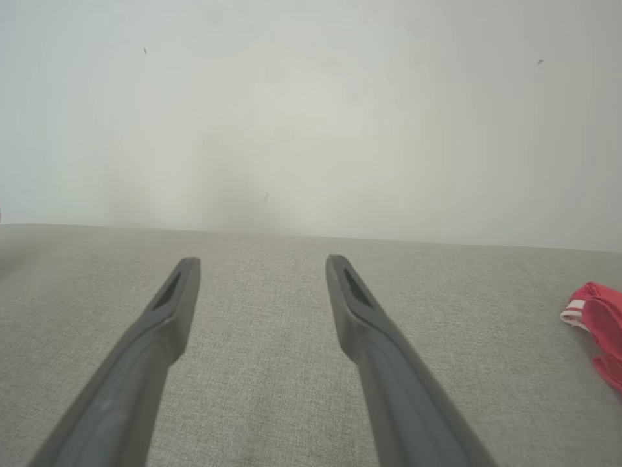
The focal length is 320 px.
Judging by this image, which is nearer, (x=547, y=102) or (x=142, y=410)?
(x=142, y=410)

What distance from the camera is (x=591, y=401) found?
20.6 centimetres

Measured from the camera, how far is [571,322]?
26.2 cm

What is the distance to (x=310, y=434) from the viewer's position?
17.0 centimetres

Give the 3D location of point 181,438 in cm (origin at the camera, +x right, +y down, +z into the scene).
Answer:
(-6.8, 10.9, 16.1)

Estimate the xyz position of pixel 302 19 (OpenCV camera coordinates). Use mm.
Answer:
(-11, -283, 417)

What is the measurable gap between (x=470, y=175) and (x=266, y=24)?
35.1cm

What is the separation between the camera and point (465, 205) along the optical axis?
1.612 feet

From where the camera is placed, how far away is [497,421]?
0.620 feet

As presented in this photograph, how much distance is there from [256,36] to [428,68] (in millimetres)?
235

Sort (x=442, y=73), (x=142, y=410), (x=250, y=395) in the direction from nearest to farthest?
(x=142, y=410) < (x=250, y=395) < (x=442, y=73)

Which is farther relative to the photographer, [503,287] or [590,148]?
[590,148]

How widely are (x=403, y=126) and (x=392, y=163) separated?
55 millimetres

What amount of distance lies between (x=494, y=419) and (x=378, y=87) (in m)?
0.392

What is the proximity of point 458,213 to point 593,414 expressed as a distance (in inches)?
13.16

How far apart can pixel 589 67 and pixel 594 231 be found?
21.7 centimetres

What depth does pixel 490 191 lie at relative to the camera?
18.69 inches

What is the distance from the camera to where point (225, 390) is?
0.615ft

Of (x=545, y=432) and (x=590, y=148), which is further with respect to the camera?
(x=590, y=148)

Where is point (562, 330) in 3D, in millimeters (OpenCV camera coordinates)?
(189, 73, 257)

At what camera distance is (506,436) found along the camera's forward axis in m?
0.182

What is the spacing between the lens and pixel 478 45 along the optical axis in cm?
39.2

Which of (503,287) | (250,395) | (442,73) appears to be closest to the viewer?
(250,395)
